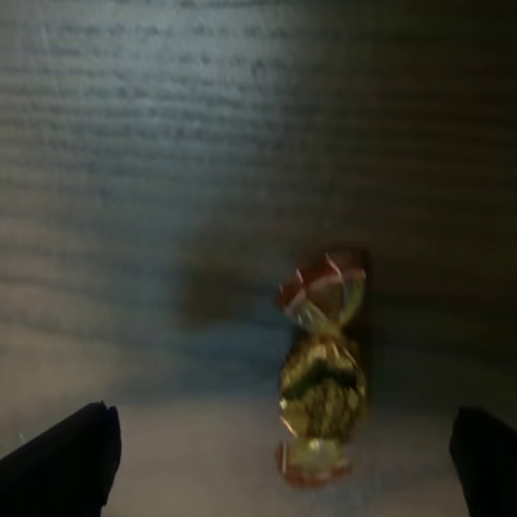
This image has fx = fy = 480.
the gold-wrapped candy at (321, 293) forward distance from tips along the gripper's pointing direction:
1.6cm.
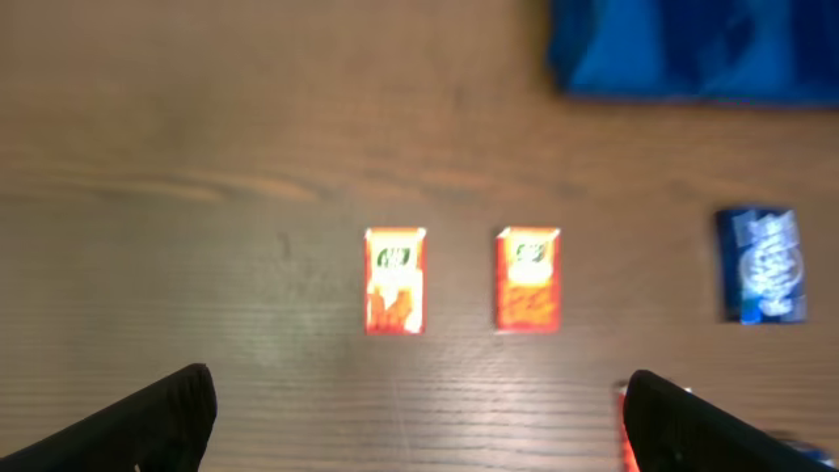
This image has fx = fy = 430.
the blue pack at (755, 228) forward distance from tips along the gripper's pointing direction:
19.0cm.
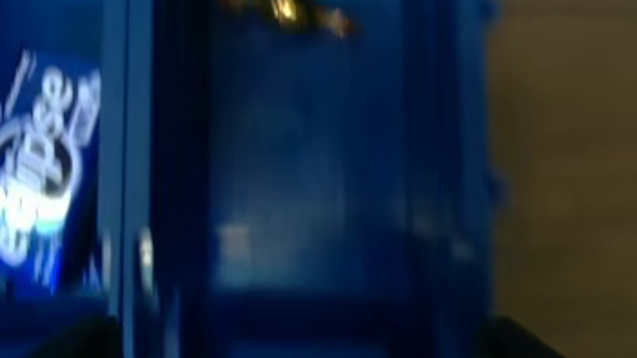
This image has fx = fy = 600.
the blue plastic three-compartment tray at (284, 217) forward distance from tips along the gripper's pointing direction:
12.3cm.
